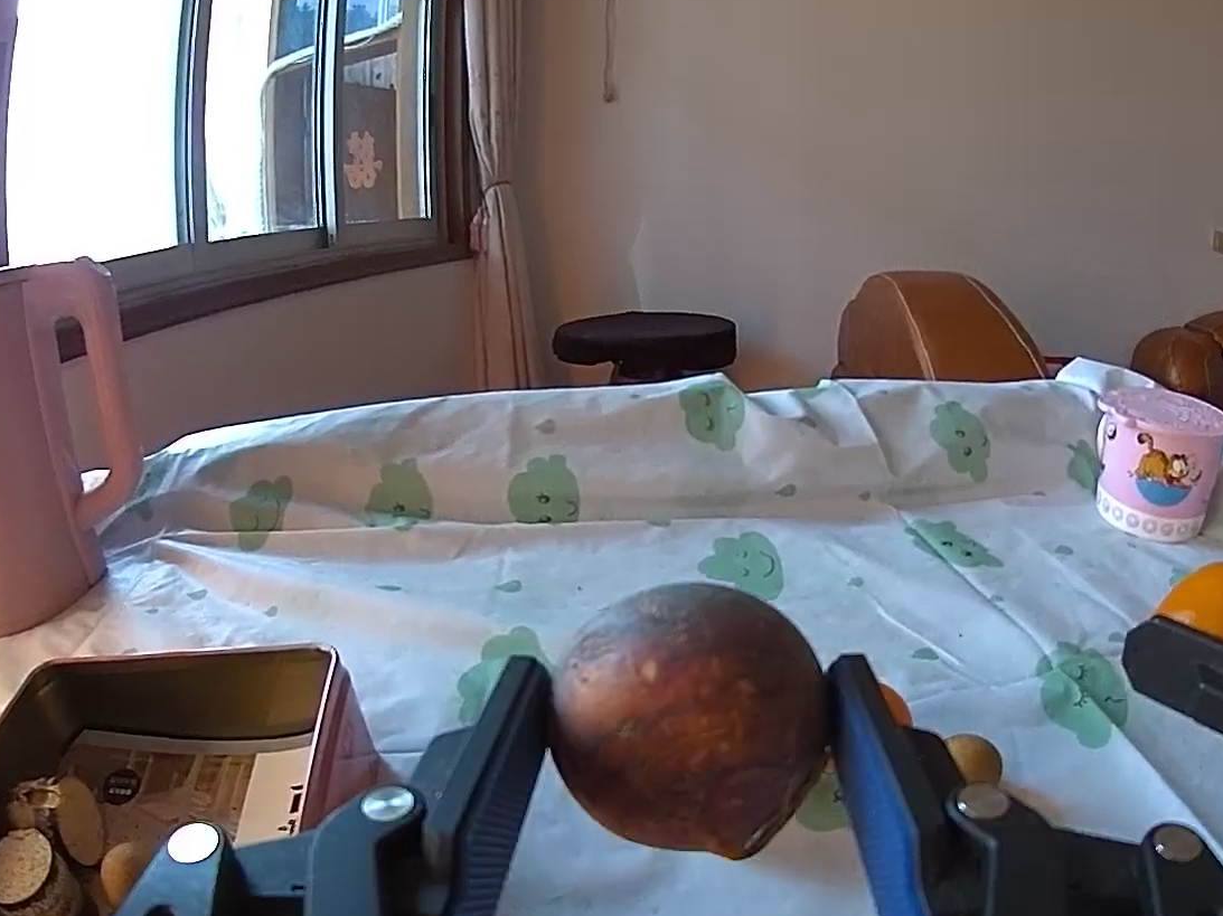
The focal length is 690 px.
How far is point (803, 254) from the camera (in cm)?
239.9
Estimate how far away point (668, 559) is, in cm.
37.2
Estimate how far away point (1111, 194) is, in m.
2.070
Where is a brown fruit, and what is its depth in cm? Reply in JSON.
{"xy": [690, 735], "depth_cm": 9.6}
